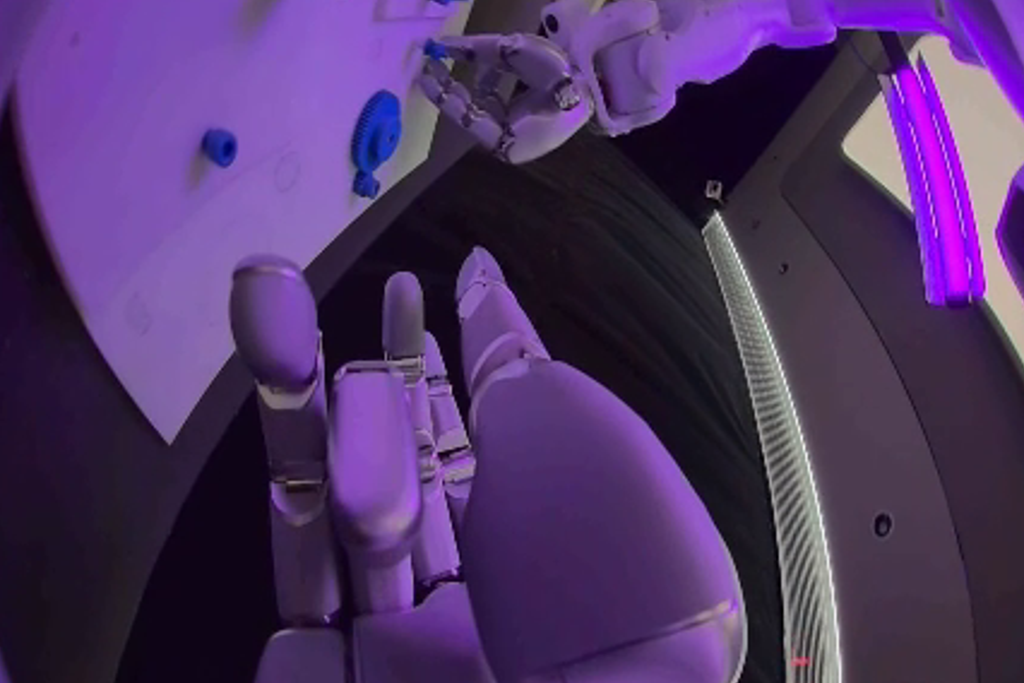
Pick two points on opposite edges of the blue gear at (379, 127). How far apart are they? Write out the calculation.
Physical span ≈ 6.2 cm
Edges: (363, 174), (391, 92)
Span in pixels = √((391 - 363)² + (174 - 92)²) = 87 px
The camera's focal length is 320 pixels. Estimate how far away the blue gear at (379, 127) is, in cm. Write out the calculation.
Distance = focal length · physical span / span in pixels = 320 · 6.2 / 87 = 22.8 cm
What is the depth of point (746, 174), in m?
2.26
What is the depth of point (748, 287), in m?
1.95
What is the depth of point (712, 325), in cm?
177.2
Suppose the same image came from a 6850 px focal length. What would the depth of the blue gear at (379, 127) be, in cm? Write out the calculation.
Distance = focal length · physical span / span in pixels = 6850 · 6.2 / 87 = 488.2 cm
